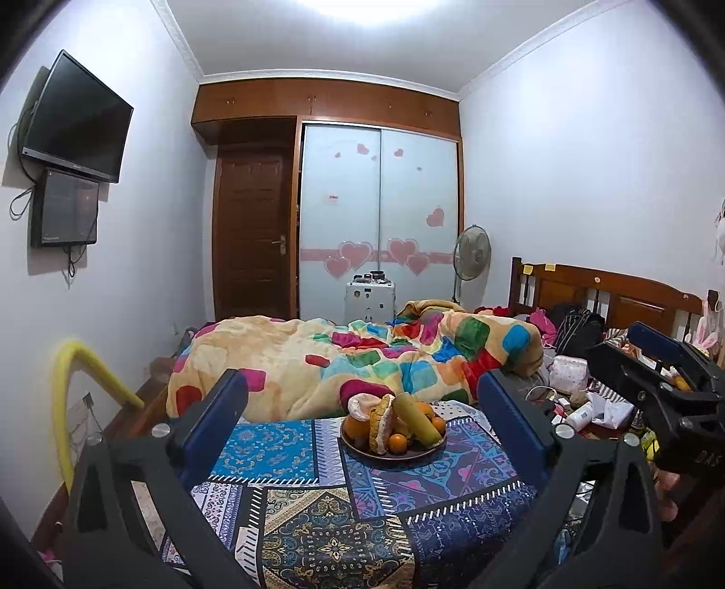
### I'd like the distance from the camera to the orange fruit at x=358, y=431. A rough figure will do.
43 cm.

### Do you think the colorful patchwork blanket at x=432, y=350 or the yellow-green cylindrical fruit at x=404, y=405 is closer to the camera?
The yellow-green cylindrical fruit.

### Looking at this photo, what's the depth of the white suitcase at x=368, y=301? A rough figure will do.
204 cm.

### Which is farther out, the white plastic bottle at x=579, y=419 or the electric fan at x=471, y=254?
The electric fan.

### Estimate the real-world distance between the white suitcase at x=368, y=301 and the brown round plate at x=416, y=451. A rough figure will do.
164 cm.

